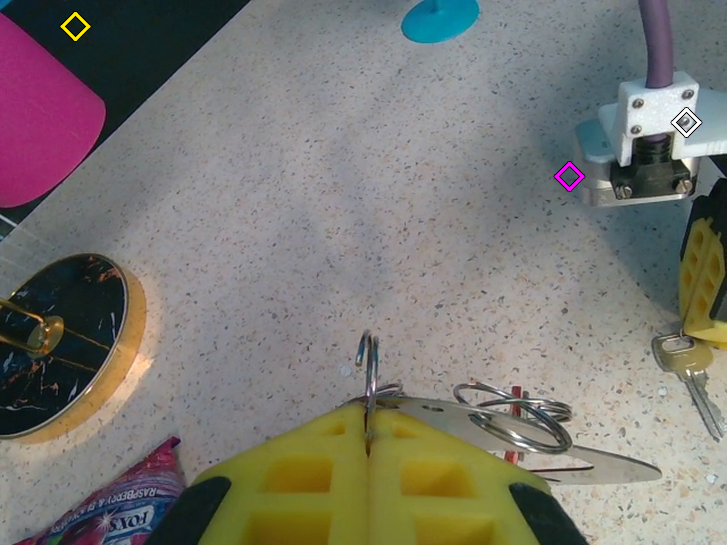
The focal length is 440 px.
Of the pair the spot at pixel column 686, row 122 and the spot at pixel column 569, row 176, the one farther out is the spot at pixel column 569, row 176.
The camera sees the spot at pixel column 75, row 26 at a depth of 18 inches.
